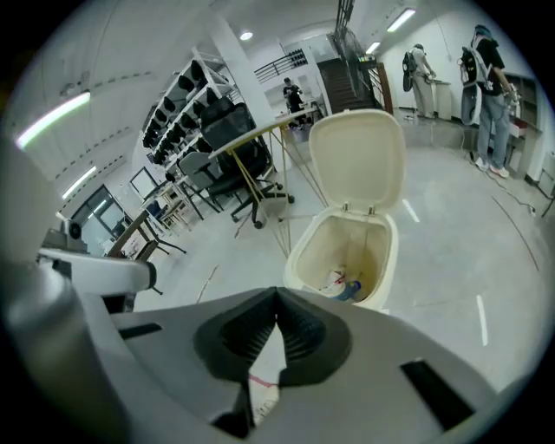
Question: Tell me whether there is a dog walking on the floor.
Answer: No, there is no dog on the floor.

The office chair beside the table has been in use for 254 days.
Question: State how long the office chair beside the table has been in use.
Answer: 254 days

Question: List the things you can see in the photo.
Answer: I can see a gripper, an open bin with some trash in it, a table, office chairs, shelves, a staircase, ceiling lights and several people.

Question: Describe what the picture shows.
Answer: A gripper holds a white piece with a red mark near an open cream-coloured trash bin in a bright indoor workspace, with chairs, shelves and people in the background.

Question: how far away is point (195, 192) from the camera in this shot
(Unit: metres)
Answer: 1.48 m

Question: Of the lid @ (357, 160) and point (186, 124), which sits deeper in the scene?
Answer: point (186, 124)

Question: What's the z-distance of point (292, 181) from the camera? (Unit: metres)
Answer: 1.53 m

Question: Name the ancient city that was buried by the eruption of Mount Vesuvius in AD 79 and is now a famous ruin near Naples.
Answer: The city was Pompeii.

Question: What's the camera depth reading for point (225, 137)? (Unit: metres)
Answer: 1.08 m

